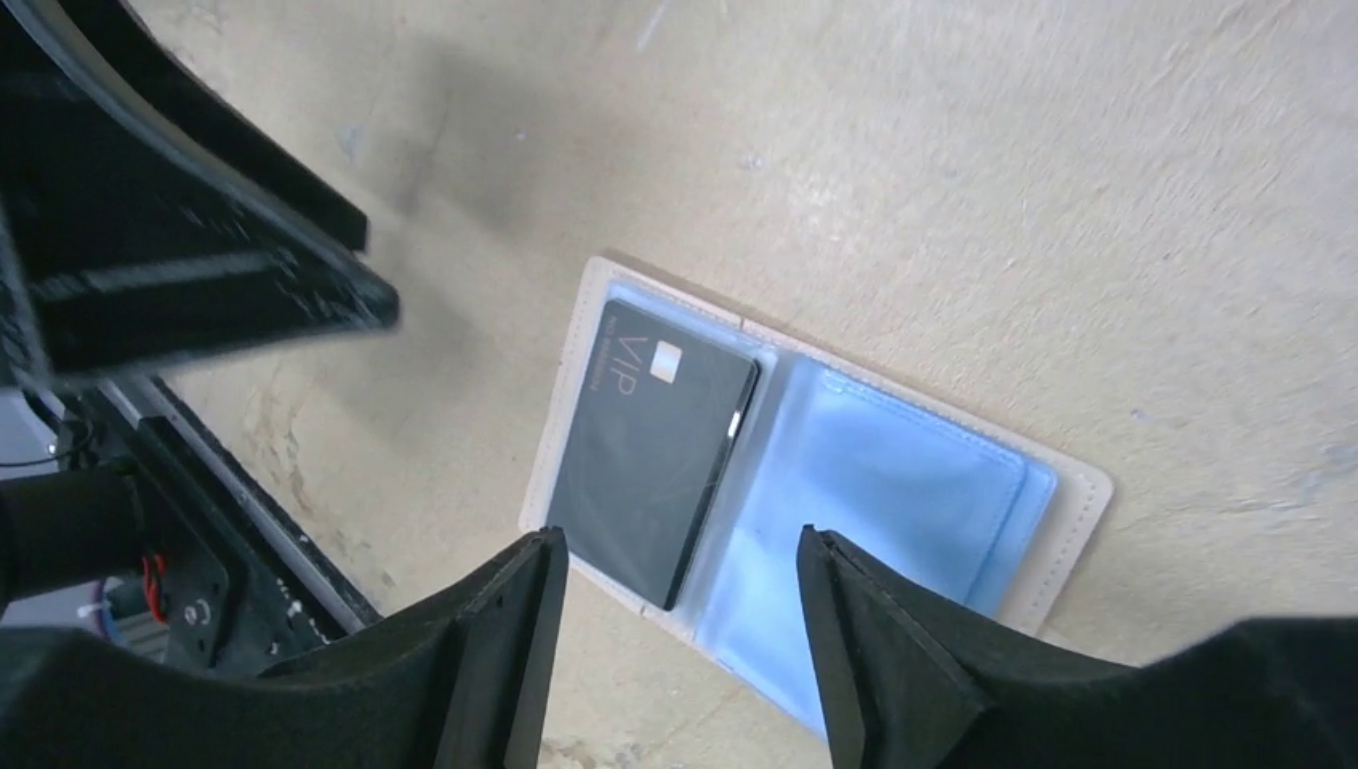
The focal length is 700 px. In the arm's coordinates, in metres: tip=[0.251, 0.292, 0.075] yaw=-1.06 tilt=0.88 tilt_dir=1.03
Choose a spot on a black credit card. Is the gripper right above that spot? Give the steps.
Black credit card: pixel (666, 388)
Where the gripper would land: (784, 473)
Error right in the image ≈ -0.036 m
Error up in the image ≈ 0.024 m
Image right, in the arm's axes = (cos(yaw), sin(yaw)) = (cos(-1.06), sin(-1.06)) = (0.489, -0.872)
Image up, in the arm's axes = (-sin(yaw), cos(yaw)) = (0.872, 0.489)
Move = error right × image right + error up × image up = -0.036 × (0.489, -0.872) + 0.024 × (0.872, 0.489) = (0.003, 0.043) m
Goal = tip + move = (0.251, 0.292) + (0.003, 0.043) = (0.254, 0.335) m
Distance to move = √(0.003² + 0.043²) = 0.043 m
Lined up (within 0.02 m)? 0.043 ≥ 0.02, so no
